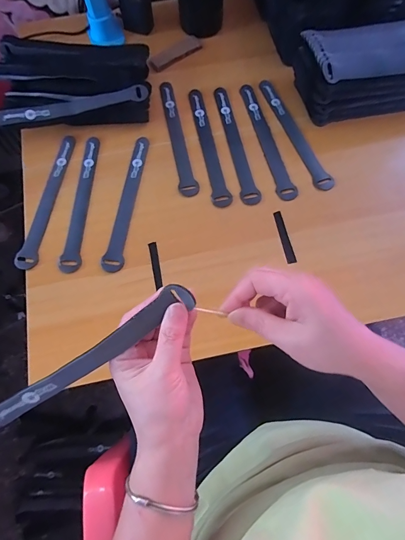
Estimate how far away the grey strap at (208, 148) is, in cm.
45.6
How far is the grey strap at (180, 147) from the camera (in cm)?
46.4
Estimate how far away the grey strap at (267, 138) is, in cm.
45.5
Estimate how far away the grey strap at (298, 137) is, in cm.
45.8
